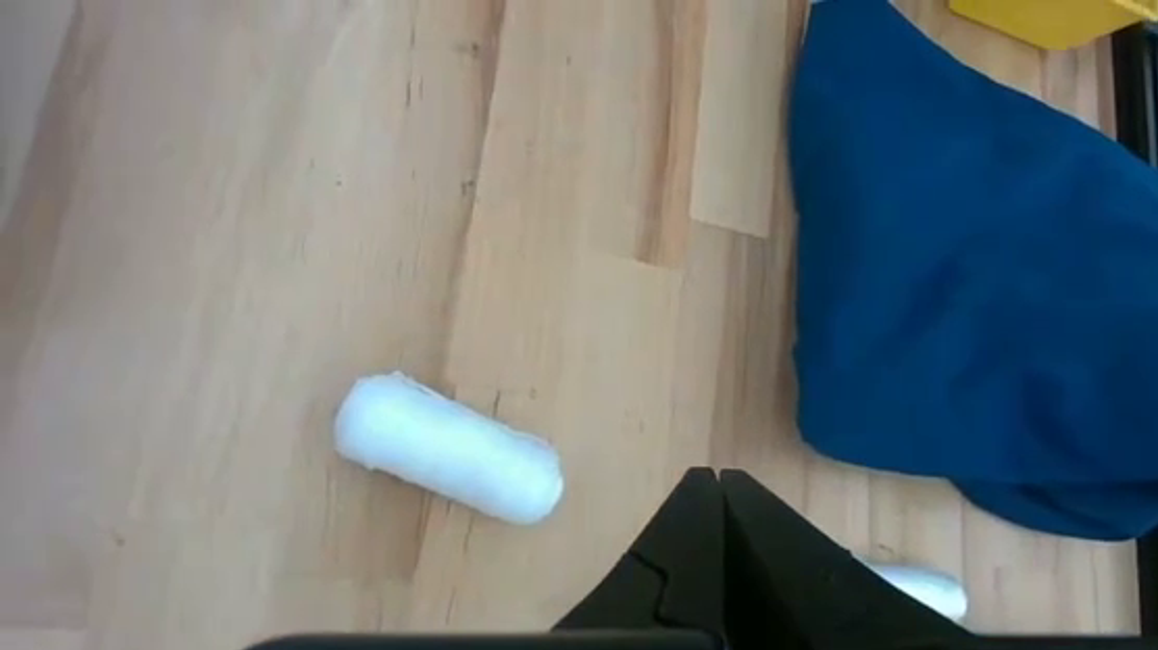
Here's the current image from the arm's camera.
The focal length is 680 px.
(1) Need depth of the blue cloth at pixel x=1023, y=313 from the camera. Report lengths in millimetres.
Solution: 288 millimetres.
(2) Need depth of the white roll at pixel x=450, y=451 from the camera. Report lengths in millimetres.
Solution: 227 millimetres.
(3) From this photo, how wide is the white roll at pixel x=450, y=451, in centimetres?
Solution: 3.0 centimetres.
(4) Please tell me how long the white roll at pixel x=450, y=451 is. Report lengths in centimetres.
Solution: 7.9 centimetres.
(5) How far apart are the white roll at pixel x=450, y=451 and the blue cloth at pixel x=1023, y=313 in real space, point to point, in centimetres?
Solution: 24.0 centimetres.
